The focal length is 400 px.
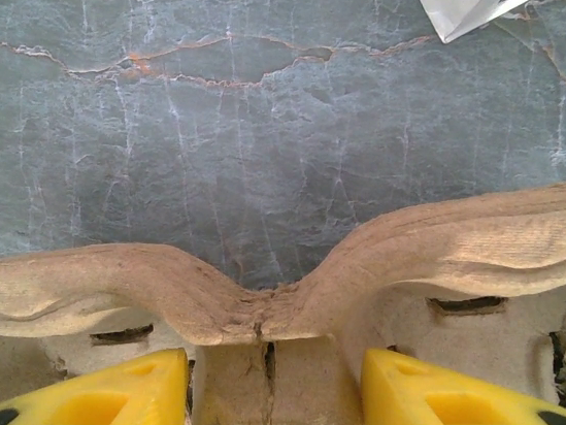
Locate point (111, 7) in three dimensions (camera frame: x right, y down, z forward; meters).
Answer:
(-0.063, -0.075, 0.146)

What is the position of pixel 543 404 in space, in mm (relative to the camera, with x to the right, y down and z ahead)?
(43, 31, 66)

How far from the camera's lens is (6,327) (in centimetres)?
9.5

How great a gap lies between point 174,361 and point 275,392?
0.021 metres

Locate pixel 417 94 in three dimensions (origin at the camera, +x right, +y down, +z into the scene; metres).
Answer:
(0.046, -0.040, 0.139)

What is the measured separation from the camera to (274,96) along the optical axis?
0.469ft

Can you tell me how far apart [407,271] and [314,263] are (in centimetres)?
6.8

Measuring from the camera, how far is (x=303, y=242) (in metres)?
0.145

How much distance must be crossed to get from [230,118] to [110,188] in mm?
53

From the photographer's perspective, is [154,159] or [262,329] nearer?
[262,329]

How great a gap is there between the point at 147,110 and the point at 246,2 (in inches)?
2.06

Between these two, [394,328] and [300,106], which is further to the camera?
[300,106]

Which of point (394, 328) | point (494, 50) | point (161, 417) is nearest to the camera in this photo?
point (161, 417)

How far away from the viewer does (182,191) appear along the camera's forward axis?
0.485 ft

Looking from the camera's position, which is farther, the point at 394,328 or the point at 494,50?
the point at 494,50

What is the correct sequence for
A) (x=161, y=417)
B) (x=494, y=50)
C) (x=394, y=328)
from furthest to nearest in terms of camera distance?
1. (x=494, y=50)
2. (x=394, y=328)
3. (x=161, y=417)

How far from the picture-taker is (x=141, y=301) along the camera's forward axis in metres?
0.086

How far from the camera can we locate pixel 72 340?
0.120 m

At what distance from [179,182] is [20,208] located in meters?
0.066

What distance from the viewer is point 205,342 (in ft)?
0.267

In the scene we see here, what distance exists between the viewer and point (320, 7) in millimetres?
140

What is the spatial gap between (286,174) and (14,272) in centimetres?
8.7

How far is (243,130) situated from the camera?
14.5 cm
